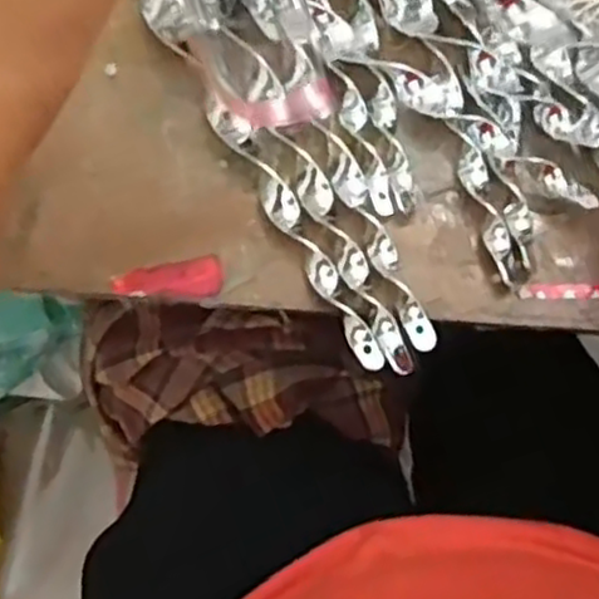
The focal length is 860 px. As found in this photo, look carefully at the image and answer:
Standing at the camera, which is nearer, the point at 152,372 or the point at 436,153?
the point at 436,153

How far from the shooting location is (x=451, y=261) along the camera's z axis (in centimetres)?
38.5

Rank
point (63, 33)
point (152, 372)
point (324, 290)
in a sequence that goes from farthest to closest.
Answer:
1. point (152, 372)
2. point (324, 290)
3. point (63, 33)

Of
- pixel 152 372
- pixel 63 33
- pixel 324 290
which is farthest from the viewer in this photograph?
pixel 152 372

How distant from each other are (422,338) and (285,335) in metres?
0.11

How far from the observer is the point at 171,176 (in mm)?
399

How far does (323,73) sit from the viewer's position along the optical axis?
1.300 ft

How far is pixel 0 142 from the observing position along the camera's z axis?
9.25 inches

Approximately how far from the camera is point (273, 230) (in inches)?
15.35

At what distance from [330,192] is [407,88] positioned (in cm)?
6.1

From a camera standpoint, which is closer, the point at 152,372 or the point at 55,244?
the point at 55,244

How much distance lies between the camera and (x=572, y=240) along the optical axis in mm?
389

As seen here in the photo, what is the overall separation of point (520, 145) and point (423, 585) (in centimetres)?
20.5

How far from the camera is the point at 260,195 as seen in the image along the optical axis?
39.1 centimetres

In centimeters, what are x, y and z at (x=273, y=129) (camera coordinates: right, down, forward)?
(-1.2, -7.6, 39.2)

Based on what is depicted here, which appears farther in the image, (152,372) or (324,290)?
(152,372)

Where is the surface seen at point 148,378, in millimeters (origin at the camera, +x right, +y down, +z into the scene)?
(-86, 46, 493)

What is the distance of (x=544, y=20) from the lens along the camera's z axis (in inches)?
14.59

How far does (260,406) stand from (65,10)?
0.27 meters

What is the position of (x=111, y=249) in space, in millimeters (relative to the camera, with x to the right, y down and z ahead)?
(-85, -22, 391)

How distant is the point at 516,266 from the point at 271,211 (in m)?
0.11

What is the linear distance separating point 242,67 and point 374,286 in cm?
12.0

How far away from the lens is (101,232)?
1.288 ft
